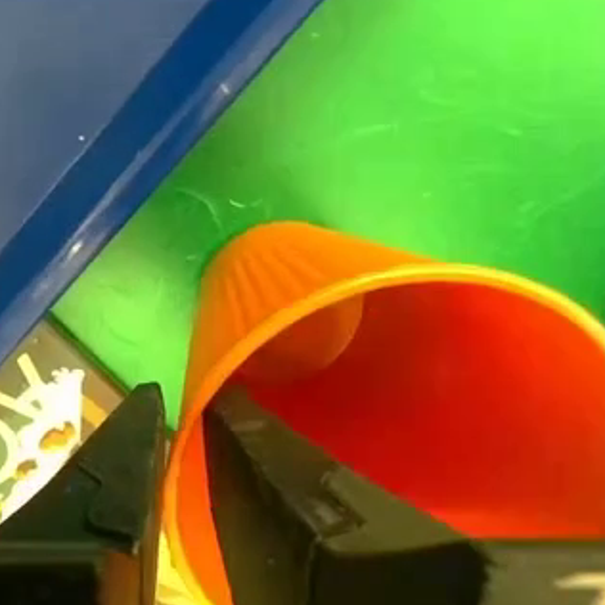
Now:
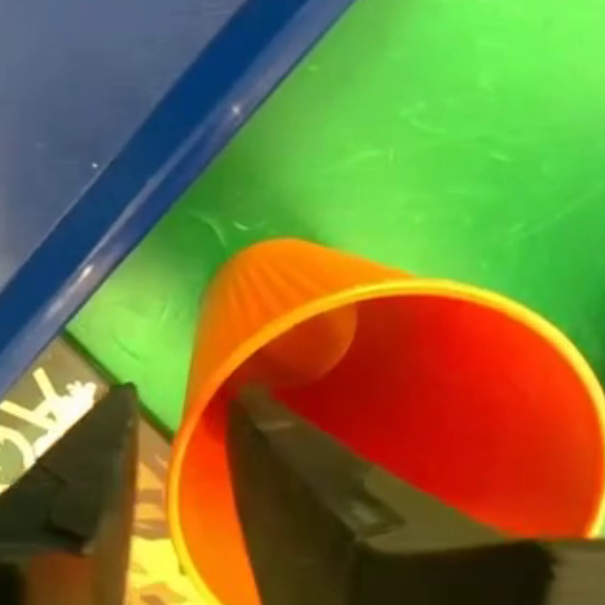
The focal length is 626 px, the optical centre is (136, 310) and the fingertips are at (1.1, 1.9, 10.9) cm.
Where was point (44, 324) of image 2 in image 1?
[29, 305]
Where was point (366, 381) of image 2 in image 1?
[371, 369]
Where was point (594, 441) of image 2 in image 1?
out of view
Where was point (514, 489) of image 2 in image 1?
[534, 487]
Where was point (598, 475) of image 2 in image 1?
out of view
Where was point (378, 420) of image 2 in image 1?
[389, 415]
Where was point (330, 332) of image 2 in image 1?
[337, 320]
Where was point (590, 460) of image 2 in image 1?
out of view
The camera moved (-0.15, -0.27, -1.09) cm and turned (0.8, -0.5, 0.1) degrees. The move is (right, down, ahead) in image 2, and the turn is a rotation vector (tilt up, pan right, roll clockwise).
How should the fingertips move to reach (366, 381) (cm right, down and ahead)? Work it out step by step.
In image 1: (371, 369)
Lens distortion: small, but there's too little parallax to triangulate reliably
Depth by eye ≈ 18.4 cm
Right of the camera = (x - centre x) · depth / focal length = (366 - 136) · 18.4 / 626 = 6.8 cm
Down from the camera = (y - centre y) · depth / focal length = (381 - 310) · 18.4 / 626 = 2.1 cm
Offset = (right, down, depth) - fingertips = (6.8, 2.1, 18.4) - (1.1, 1.9, 10.9) = (5.7, 0.2, 7.5) cm
Is that point where the fingertips would close? no
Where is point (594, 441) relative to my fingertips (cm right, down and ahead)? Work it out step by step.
In image 1: out of view, so can't triangulate
Depth by eye ≈ 9.7 cm
Right of the camera ≈ 7.2 cm
Down from the camera ≈ 2.1 cm
Offset = (right, down, depth) - fingertips = (7.2, 2.1, 9.7) - (1.1, 1.9, 10.9) = (6.1, 0.2, -1.2) cm
Is that point where the fingertips would close? no
